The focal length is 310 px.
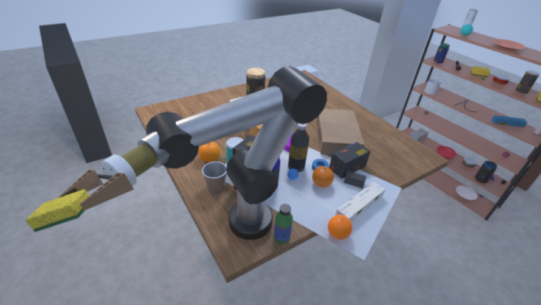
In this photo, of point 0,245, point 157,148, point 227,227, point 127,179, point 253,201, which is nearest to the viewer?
point 127,179

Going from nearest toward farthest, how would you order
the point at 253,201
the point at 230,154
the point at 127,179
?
the point at 127,179 < the point at 253,201 < the point at 230,154

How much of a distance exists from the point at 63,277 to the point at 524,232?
2.908 meters

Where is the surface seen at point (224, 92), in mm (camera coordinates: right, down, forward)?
(-230, -301, 1559)

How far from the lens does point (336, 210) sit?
98.6 centimetres

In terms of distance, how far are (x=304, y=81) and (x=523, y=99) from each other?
1767 mm

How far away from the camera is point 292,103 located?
0.670 metres

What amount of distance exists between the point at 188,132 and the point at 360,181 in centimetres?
61.3

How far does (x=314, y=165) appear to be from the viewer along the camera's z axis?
112.2cm

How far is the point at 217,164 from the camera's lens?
1020 mm

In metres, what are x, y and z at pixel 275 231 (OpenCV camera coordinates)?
(0.014, 0.217, 0.862)

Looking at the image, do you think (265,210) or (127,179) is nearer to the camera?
(127,179)

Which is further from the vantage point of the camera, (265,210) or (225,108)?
(265,210)

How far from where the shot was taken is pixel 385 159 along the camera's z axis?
3.951 ft

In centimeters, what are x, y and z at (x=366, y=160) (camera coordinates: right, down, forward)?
(35.2, 2.9, 113.9)

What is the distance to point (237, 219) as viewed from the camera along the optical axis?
35.29 inches

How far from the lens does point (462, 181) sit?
8.198 feet

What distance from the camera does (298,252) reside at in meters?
1.911

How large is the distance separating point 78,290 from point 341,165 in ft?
5.126

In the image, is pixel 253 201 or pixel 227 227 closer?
pixel 253 201

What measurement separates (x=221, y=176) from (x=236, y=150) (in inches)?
4.15

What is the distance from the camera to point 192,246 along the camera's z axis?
1.911 meters

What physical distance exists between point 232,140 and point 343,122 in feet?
1.624
